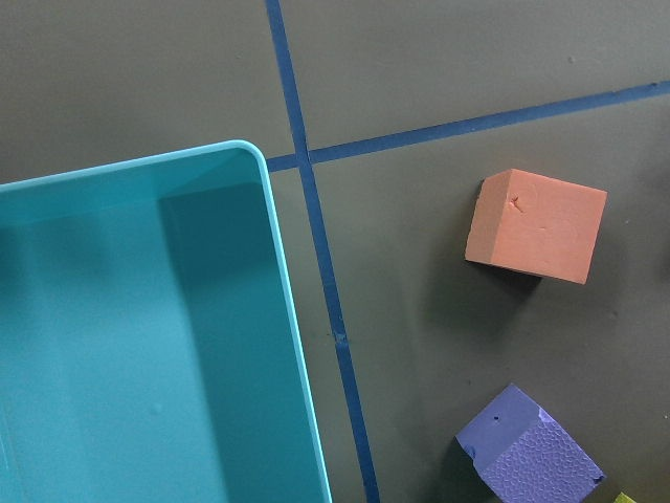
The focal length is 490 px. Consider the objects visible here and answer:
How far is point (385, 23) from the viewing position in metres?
0.350

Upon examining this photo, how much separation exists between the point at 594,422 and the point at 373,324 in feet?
0.612

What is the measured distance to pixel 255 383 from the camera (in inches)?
14.06

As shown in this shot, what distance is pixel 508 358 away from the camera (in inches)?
14.41

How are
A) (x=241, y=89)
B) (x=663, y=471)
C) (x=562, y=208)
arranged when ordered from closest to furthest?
(x=562, y=208) < (x=241, y=89) < (x=663, y=471)

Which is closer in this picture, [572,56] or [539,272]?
[539,272]

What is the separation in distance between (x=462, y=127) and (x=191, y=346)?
0.254m

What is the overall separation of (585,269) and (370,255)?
14.2 cm

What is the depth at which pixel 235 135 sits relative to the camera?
350mm

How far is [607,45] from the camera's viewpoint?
35.7cm

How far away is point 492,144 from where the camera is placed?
35.7 cm

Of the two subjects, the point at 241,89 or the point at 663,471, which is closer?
the point at 241,89

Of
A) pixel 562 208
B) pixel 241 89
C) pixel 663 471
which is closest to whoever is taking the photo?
pixel 562 208

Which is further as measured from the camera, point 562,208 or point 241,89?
point 241,89

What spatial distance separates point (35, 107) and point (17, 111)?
0.013m

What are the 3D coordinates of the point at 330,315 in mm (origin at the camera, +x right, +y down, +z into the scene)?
(-4, 45, 359)

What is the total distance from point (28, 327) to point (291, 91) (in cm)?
25.3

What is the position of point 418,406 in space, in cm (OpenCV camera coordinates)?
(6.2, 11.4, 36.5)

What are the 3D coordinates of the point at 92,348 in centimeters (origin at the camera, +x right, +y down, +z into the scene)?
(-17.5, 6.8, 35.1)

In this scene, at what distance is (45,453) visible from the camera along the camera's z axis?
354 mm

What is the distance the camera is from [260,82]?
348mm

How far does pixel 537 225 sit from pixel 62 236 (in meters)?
0.323

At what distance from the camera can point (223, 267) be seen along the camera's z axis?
352 mm
